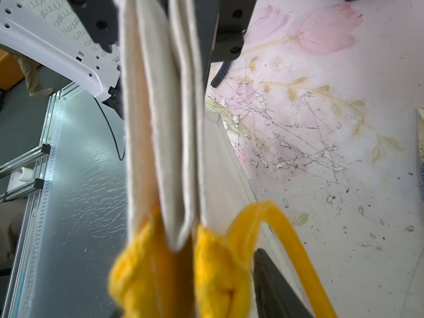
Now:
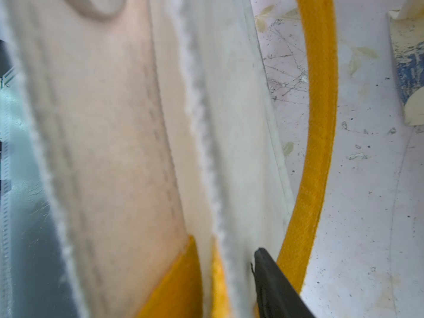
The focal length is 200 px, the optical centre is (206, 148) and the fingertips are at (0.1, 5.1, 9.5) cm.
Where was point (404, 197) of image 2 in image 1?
[416, 301]
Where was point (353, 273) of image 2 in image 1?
out of view
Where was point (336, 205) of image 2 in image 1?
[343, 289]
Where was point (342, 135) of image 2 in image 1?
[357, 219]
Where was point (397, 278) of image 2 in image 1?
out of view
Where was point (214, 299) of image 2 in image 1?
out of view
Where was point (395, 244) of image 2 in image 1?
out of view
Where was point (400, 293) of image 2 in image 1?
out of view
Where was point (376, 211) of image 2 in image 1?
[384, 308]
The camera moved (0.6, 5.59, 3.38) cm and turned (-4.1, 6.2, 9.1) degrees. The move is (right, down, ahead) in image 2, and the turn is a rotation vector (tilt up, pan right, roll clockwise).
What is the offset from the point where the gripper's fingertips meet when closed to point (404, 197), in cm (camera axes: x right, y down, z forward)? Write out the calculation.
In image 1: (416, 301)
Lens distortion: small, but non-square pixels can throw off triangulation
Depth by eye ≈ 23.2 cm
Right of the camera ≈ 23.2 cm
Down from the camera ≈ 5.3 cm
From the fingertips = (right, down, depth) - fingertips = (23.2, 5.3, 23.2) - (0.1, 5.1, 9.5) = (23.1, 0.2, 13.7) cm
Between the fingers? no
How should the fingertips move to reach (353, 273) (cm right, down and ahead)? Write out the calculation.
In image 1: out of view, so can't triangulate
Depth by eye ≈ 23.7 cm
Right of the camera ≈ 17.5 cm
Down from the camera ≈ 13.9 cm
From the fingertips = (right, down, depth) - fingertips = (17.5, 13.9, 23.7) - (0.1, 5.1, 9.5) = (17.4, 8.8, 14.2) cm
Between the fingers? no
